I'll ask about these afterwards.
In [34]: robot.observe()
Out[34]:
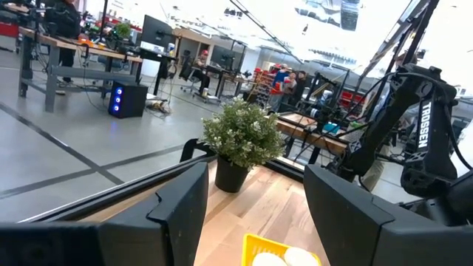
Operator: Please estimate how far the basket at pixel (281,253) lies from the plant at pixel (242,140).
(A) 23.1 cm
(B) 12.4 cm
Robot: (A) 23.1 cm
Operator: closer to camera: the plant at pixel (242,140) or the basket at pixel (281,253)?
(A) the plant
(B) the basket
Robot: (B) the basket
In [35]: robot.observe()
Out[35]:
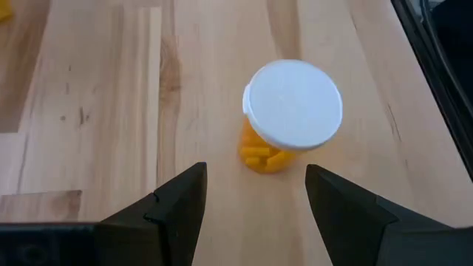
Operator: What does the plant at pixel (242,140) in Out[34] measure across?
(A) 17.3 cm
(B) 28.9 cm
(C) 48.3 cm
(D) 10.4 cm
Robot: (A) 17.3 cm
